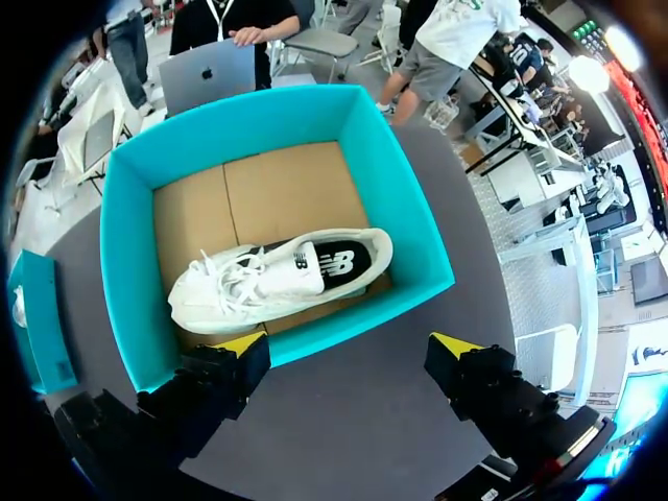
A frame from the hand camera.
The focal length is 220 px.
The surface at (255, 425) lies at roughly 0.249 m from the camera.
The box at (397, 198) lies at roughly 0.275 m from the camera.
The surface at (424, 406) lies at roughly 0.334 m from the camera.
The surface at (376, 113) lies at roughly 0.247 m from the camera.
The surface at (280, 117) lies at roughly 0.260 m from the camera.
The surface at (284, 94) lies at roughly 0.218 m from the camera.
